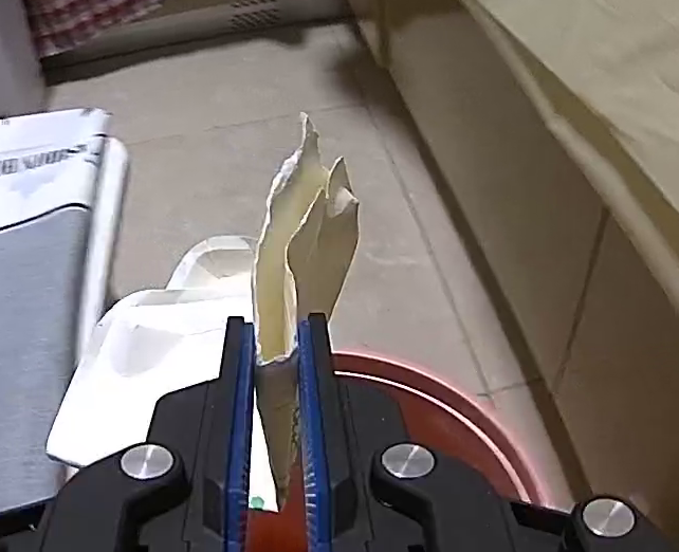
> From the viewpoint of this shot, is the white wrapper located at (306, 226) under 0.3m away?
Yep.
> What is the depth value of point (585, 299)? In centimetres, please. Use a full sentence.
From the viewpoint of this photo, point (585, 299) is 44.2cm away.
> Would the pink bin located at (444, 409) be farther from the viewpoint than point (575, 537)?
Yep.
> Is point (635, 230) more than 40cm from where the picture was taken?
Nope.
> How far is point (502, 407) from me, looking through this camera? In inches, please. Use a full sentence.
In this image, the depth of point (502, 407) is roughly 26.2in.
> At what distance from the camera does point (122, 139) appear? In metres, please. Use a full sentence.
Looking through the camera, point (122, 139) is about 1.060m away.
